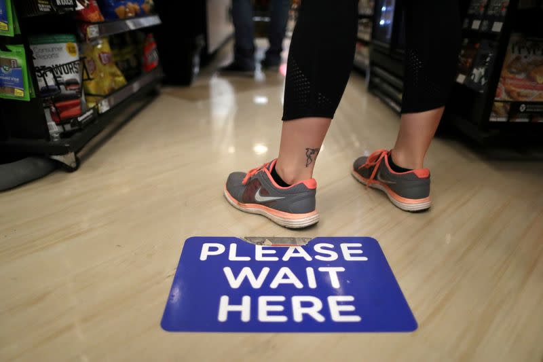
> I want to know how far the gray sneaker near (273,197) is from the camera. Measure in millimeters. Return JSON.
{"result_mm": 1202}
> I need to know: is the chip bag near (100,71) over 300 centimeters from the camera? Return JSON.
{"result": false}
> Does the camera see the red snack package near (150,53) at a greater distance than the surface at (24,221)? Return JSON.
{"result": true}
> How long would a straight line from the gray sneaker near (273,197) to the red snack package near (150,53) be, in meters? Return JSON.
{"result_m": 1.213}
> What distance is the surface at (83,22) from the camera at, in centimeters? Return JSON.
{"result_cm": 153.3}
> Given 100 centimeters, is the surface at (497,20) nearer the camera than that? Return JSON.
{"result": false}
